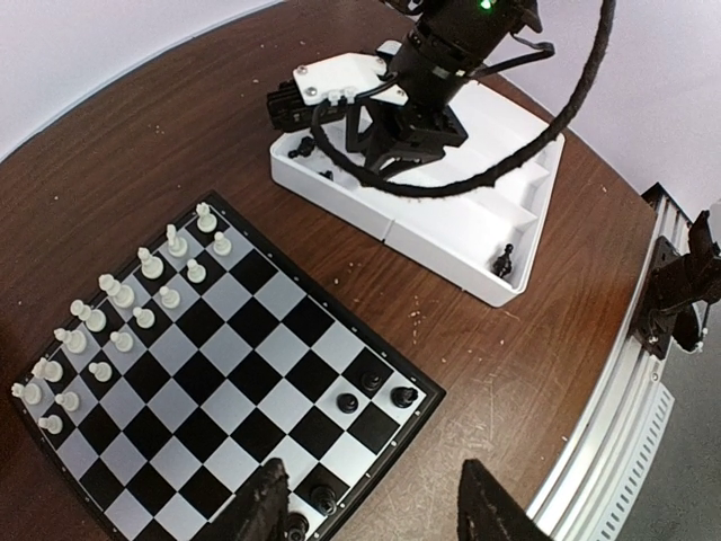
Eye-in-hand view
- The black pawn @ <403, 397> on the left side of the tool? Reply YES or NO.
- NO
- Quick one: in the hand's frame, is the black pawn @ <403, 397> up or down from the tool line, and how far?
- It's 10.8 cm down in the gripper's frame.
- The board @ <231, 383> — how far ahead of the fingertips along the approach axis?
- That'd be 15.2 cm.
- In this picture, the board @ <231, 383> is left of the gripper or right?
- Left!
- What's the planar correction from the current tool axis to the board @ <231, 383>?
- You'd move 11.0 cm left and 9.7 cm down.
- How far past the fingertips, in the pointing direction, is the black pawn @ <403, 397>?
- Around 15.5 cm forward.
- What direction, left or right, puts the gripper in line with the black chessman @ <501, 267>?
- I'd say right.
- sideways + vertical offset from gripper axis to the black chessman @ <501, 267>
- Shift 12.6 cm right and 4.9 cm down.
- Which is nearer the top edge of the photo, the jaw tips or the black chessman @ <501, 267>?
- The black chessman @ <501, 267> is closer to the top edge than the jaw tips.
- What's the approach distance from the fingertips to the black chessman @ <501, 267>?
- Approx. 27.2 cm.
